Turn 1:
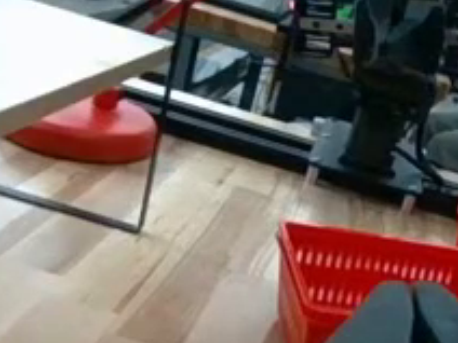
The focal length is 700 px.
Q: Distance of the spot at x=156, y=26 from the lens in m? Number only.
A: 0.713
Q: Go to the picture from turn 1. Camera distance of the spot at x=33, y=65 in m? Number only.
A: 0.357
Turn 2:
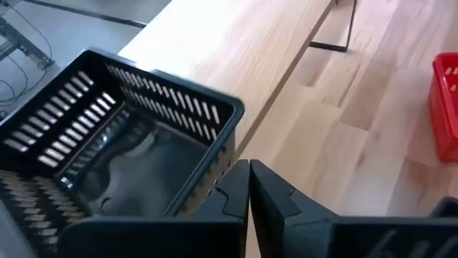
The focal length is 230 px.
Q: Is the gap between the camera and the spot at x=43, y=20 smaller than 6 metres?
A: yes
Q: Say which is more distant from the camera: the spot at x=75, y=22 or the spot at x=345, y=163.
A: spot at x=75, y=22
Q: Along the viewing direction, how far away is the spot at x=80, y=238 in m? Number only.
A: 0.034
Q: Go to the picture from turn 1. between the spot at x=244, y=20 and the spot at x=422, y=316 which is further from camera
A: spot at x=244, y=20
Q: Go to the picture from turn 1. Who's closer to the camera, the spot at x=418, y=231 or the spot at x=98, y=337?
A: spot at x=98, y=337
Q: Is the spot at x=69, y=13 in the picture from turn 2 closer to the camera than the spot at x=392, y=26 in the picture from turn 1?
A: no
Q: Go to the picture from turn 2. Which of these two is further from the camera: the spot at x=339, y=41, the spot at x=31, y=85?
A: spot at x=31, y=85
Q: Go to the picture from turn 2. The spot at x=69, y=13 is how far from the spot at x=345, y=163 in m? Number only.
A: 3.816
